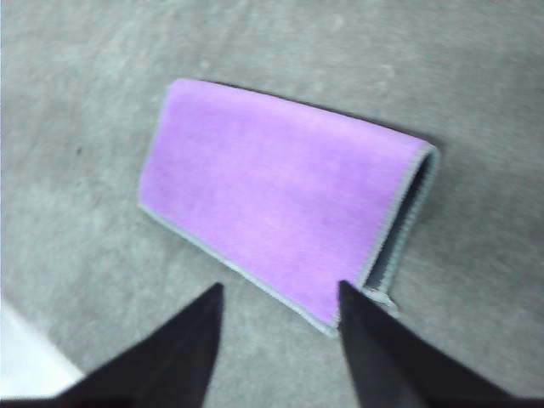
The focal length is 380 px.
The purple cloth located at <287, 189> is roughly 0.130 metres across.
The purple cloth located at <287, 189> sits 0.269 metres from the camera.
